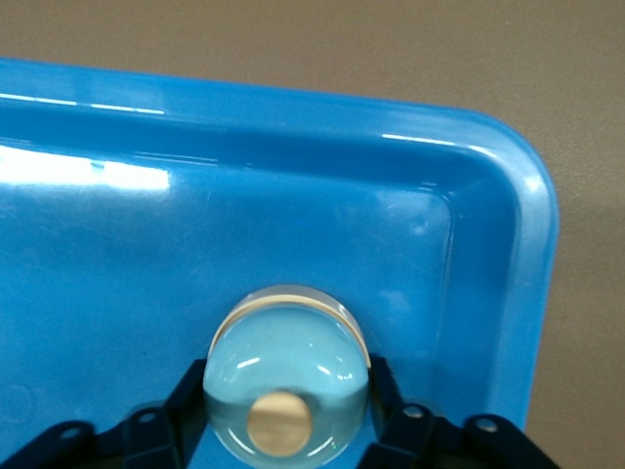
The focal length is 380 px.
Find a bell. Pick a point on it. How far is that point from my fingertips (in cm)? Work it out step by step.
Where the fingertips would meet: pixel (289, 373), depth ≈ 16.4 cm
Bell: pixel (289, 377), depth ≈ 12.0 cm
Forward = object depth − fingertip depth = 12.0 − 16.4 = -4.4 cm
Right of the fingertips ≈ 0.3 cm
Down from the fingertips ≈ -1.5 cm
Total distance = √(forward² + right² + down²) = √((-4.4)² + 0.3² + (-1.5)²) = 4.7 cm
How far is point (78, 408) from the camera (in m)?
0.16
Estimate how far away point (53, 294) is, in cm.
15.5
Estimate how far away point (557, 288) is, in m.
0.15
